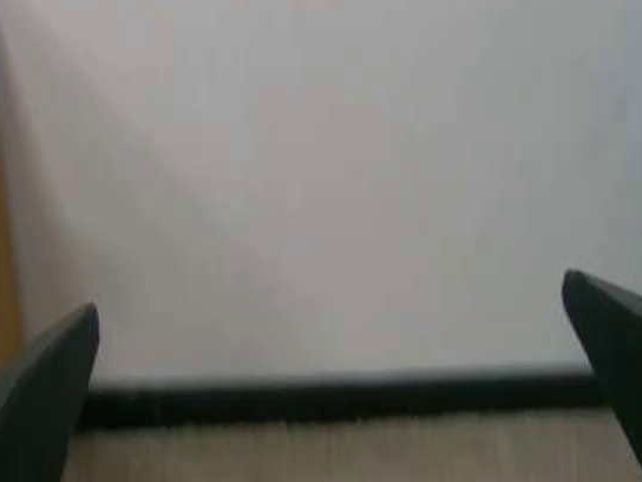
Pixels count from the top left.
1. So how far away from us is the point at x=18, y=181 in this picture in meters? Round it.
0.61
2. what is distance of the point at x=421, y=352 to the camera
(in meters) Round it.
0.73
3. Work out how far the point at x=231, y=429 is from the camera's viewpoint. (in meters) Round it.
0.72
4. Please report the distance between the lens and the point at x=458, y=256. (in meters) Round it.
0.69
